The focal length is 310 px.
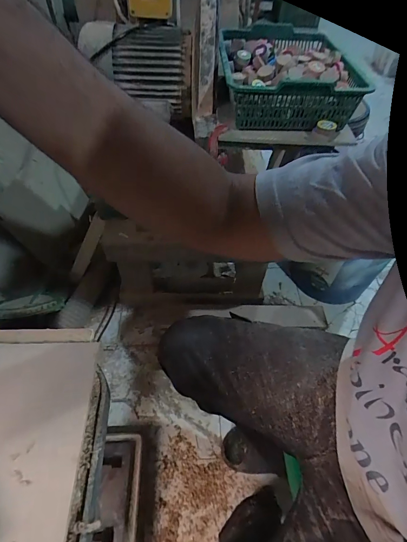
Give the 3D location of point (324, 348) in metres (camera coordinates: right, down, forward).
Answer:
(0.199, 0.127, 0.510)

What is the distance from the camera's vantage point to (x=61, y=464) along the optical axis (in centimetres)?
30.3

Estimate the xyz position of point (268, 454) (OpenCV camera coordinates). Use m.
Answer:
(0.145, 0.412, 0.697)

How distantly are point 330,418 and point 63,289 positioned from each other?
0.865 m

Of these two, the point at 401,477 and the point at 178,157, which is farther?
the point at 401,477

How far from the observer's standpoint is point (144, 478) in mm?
725

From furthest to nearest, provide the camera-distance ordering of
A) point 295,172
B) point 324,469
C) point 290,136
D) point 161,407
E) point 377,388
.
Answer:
1. point 161,407
2. point 290,136
3. point 324,469
4. point 377,388
5. point 295,172

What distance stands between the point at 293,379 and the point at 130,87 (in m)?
0.634

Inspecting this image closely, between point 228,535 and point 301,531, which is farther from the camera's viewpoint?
point 228,535

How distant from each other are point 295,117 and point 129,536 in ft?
2.840

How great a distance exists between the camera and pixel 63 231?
100.3cm

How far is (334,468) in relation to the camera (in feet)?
1.333

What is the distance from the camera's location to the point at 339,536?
1.197 feet

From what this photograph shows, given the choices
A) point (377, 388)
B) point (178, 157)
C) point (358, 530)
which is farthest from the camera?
point (358, 530)

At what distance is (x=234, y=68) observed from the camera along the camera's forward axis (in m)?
0.586

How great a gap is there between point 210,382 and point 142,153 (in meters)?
0.422

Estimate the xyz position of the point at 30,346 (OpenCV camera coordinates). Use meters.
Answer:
(-0.209, 0.092, 0.374)

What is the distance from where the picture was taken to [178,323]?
60.5 centimetres

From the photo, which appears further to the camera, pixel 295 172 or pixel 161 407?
pixel 161 407

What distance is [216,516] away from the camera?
69.7cm

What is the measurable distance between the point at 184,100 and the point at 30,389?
60.7cm

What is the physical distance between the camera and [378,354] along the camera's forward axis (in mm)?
293

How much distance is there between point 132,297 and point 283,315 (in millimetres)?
444
